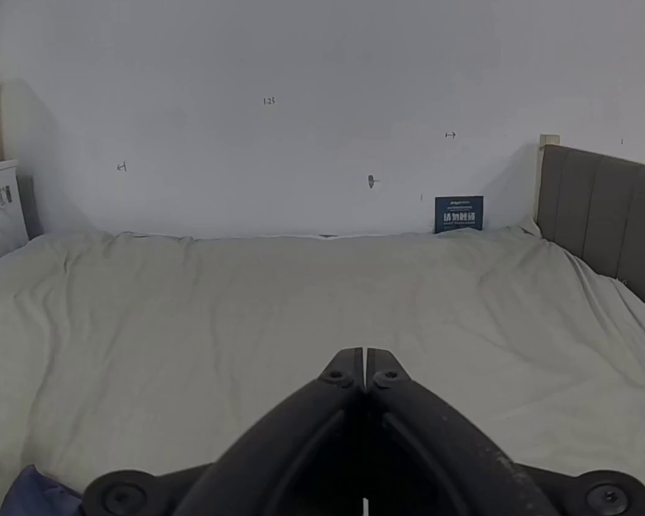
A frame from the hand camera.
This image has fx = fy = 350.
<question>Give the depth of the spot at pixel column 156, row 91 relative to the camera. [cm] Return JSON.</question>
<answer>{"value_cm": 110.3}</answer>
<question>Would you say the spot at pixel column 242, row 88 sits under 50 centimeters away from the camera? Return JSON.</question>
<answer>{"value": false}</answer>
<question>i need the depth for the spot at pixel column 634, row 32
[cm] Return JSON.</question>
<answer>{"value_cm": 76.2}</answer>
<question>Guess how far the spot at pixel column 506, row 141 is from the lens. [cm] Return JSON.</question>
<answer>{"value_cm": 102.8}</answer>
